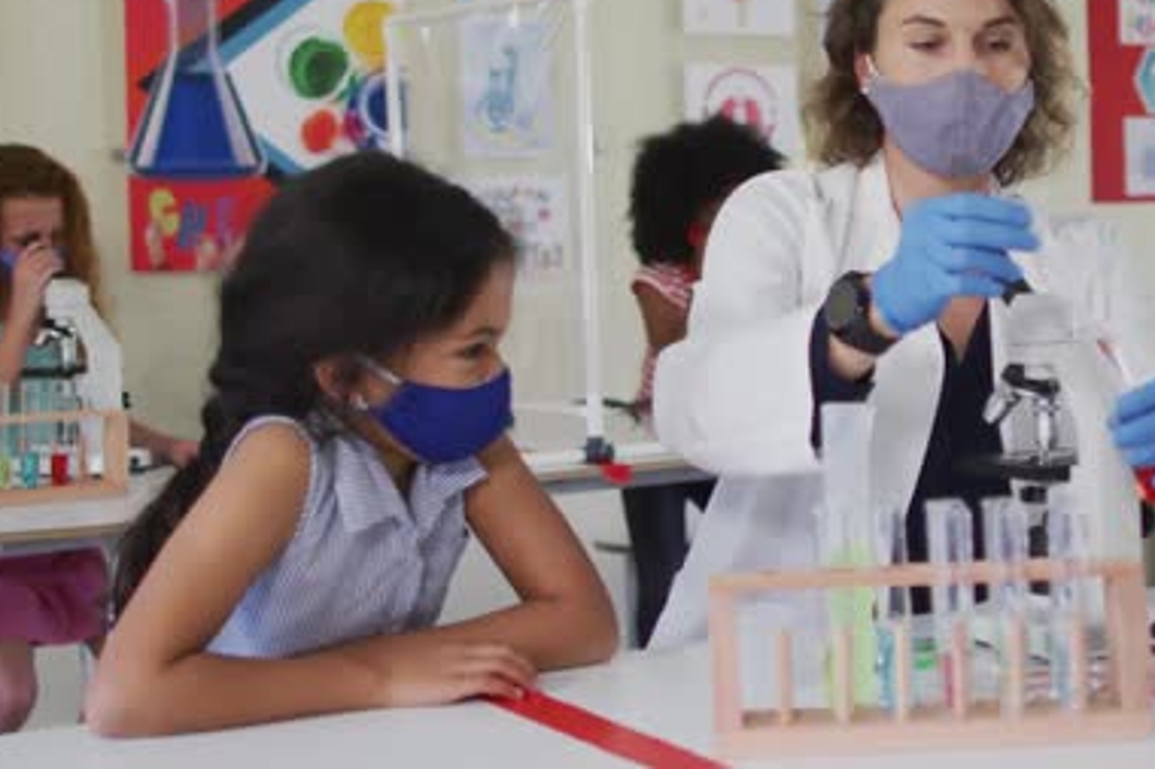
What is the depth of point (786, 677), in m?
1.440
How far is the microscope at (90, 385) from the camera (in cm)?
344.5
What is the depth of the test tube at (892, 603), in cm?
146.6
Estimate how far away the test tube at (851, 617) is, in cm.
145.3
